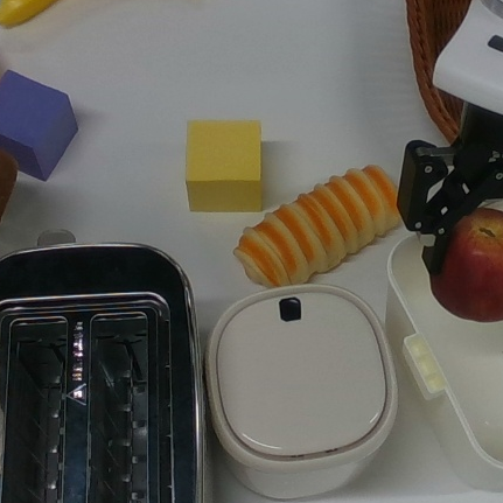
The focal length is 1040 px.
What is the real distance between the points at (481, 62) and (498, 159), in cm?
11.6
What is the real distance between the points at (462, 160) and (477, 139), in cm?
2.1
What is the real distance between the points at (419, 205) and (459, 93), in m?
0.123
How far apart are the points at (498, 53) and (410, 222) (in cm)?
15.7
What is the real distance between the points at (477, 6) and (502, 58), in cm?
4.5
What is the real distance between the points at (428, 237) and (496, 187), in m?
0.064
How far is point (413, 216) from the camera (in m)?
0.706
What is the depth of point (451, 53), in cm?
59.4
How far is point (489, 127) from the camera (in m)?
0.655
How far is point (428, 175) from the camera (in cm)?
68.4
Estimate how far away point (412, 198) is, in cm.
69.6
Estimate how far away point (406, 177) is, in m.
0.704
